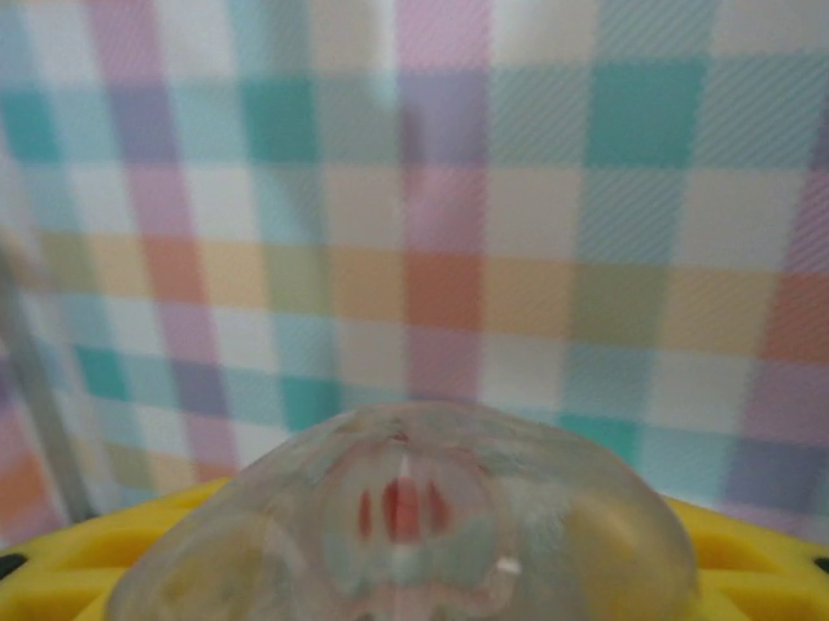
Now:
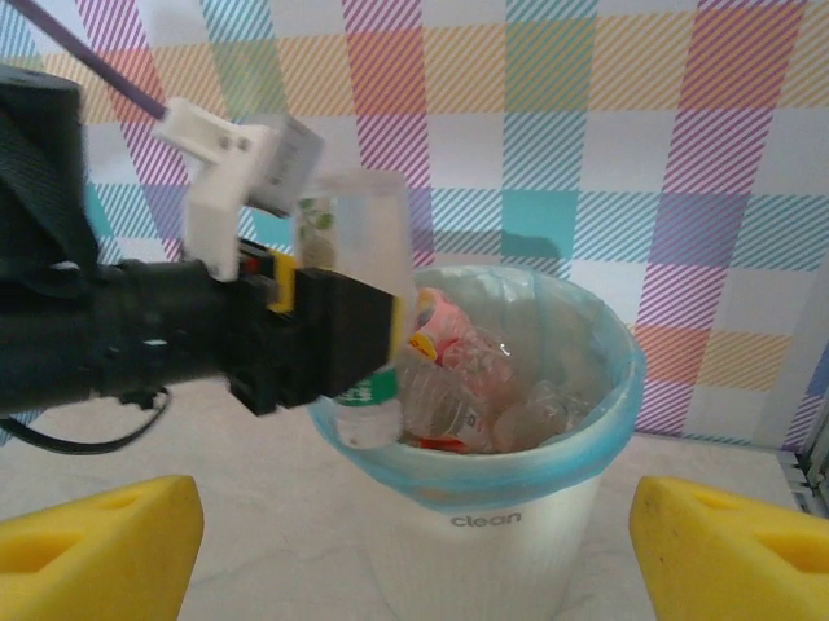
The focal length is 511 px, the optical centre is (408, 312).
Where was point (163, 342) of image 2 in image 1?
moved
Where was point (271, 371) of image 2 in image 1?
moved
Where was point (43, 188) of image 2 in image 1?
moved
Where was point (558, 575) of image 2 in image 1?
out of view
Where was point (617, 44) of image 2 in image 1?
[691, 292]
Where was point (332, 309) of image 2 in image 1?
moved
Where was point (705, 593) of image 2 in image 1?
on the gripper
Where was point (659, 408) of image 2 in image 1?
out of view
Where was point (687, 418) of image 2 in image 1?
out of view
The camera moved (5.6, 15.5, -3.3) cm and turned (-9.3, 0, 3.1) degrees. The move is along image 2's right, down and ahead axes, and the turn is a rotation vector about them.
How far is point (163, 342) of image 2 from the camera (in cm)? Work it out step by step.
Match in image 1: it moved, so can't triangulate
Estimated depth ≈ 20.4 cm
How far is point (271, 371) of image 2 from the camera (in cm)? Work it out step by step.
Match in image 1: it moved, so can't triangulate
Estimated depth ≈ 21.6 cm
